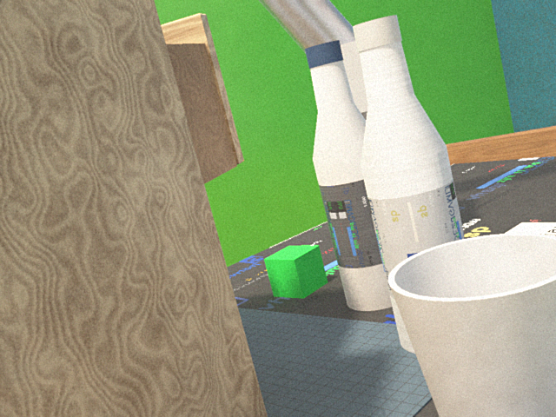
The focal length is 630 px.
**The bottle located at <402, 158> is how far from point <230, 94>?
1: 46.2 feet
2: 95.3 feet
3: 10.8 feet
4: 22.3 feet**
3

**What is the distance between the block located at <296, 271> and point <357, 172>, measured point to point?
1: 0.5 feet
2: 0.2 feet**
1

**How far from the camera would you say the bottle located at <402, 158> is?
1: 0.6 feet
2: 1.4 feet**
2

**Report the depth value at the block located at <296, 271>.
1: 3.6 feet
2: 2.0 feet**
2

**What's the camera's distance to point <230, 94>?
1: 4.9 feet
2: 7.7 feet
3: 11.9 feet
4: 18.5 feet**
3

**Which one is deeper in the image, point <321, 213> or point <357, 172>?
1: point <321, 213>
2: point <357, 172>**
1

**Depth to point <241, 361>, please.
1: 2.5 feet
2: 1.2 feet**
2

